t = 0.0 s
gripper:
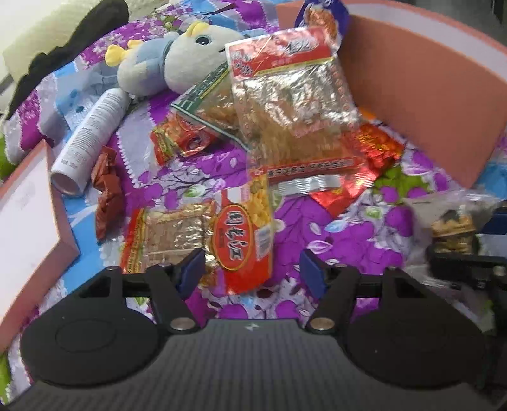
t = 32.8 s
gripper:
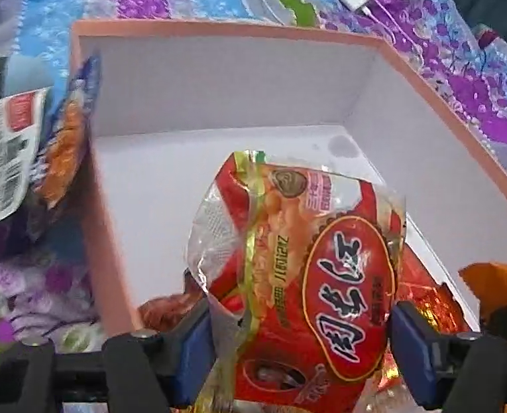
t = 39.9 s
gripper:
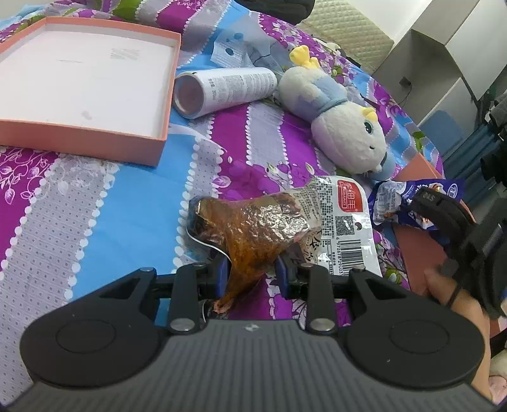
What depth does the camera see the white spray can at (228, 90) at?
That's 278 mm.
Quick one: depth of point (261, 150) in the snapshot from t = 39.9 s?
The depth is 300 mm.
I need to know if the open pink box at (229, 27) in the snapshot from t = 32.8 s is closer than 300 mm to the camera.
No
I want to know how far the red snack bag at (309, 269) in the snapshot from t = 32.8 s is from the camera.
About 144 mm.
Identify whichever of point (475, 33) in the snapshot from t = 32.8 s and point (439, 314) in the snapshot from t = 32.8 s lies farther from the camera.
Probably point (475, 33) in the snapshot from t = 32.8 s.
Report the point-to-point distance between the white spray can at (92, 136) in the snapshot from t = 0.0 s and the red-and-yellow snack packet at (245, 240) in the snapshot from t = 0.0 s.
roughly 266 mm
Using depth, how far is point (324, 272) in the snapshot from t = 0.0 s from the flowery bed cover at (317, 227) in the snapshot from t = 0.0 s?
~81 mm
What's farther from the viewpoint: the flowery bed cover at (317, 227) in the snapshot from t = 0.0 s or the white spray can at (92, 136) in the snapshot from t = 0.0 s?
The farther one is the white spray can.
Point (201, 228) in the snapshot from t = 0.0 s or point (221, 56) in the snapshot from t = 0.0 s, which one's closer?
Point (201, 228) in the snapshot from t = 0.0 s is closer.
